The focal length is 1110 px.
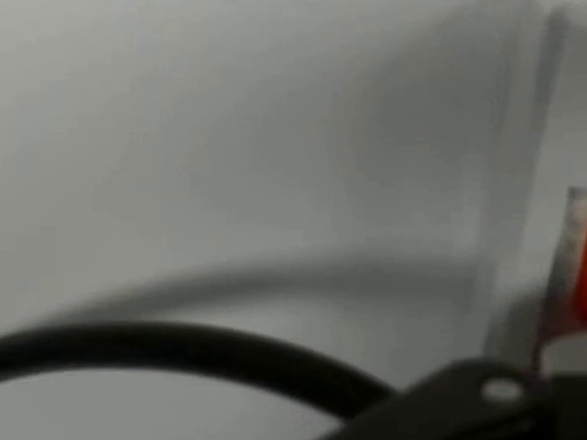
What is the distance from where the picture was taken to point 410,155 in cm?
20.7

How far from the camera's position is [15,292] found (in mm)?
227

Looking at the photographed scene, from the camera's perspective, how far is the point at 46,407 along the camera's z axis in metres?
0.236

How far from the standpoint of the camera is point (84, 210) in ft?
0.721

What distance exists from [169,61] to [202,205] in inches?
1.11

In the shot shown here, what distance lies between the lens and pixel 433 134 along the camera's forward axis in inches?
8.07

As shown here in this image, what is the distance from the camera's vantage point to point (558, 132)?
0.534ft

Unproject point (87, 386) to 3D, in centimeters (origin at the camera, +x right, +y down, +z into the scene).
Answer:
(-4.0, 3.3, 23.3)

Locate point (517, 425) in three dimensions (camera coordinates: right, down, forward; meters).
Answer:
(0.023, 0.021, 0.114)

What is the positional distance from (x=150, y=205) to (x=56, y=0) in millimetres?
41

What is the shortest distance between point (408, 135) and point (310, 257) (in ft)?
0.102

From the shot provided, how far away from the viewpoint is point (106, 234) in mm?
221

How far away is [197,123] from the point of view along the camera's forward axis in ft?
0.691

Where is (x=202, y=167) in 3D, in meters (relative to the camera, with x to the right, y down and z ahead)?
(-0.017, -0.010, 0.214)

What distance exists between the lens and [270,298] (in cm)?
22.1

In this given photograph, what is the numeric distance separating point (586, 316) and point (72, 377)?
4.31 inches
